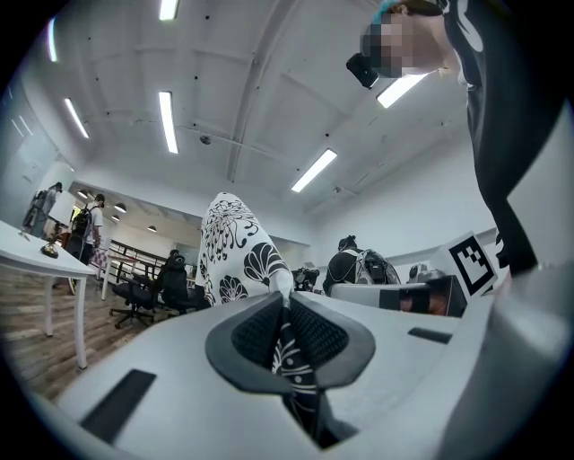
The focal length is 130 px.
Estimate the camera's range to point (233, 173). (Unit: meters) ~3.230 meters
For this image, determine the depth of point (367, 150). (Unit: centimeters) ~219.7 centimeters
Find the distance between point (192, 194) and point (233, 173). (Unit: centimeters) ~117.6 centimeters
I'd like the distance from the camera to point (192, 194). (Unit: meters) ~2.965 meters
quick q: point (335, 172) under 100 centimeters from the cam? nope
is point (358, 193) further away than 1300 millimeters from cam yep
